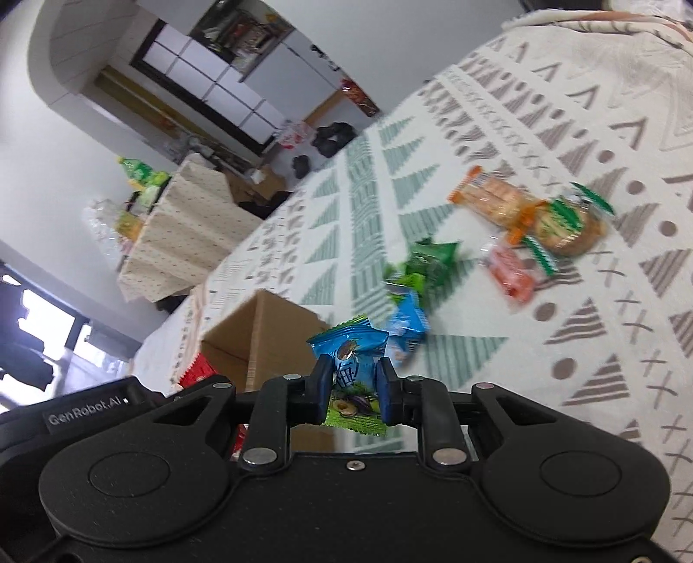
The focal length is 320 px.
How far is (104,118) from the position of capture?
4.394ft

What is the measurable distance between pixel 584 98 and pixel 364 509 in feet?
1.268

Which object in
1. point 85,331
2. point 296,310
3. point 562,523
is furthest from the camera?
point 85,331

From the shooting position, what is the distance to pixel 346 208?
48.7cm

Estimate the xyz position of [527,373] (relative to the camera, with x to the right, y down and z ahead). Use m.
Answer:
(0.117, 0.060, 0.191)

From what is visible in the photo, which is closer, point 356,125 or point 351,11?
point 351,11

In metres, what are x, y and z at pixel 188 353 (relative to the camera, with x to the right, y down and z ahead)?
(-0.421, 0.175, 0.722)

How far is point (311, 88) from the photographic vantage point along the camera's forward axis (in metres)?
2.304

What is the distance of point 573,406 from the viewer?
15.7cm

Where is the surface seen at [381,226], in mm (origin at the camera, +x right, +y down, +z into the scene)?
(32, -71, 394)

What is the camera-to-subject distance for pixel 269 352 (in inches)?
10.62

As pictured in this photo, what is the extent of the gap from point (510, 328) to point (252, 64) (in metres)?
2.759

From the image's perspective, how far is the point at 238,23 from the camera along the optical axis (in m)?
2.031

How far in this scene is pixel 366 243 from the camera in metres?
0.403

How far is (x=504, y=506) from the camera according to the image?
39mm

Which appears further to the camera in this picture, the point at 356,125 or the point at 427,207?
the point at 356,125

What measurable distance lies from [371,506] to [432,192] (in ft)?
1.160

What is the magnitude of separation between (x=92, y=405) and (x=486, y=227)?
0.309 meters

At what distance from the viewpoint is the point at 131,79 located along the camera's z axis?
7.345 feet

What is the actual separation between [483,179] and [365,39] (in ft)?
4.228

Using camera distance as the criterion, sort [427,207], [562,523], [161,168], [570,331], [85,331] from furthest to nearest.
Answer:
1. [85,331]
2. [161,168]
3. [427,207]
4. [570,331]
5. [562,523]

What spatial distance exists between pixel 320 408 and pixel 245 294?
580 millimetres

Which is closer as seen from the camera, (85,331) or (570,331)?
(570,331)
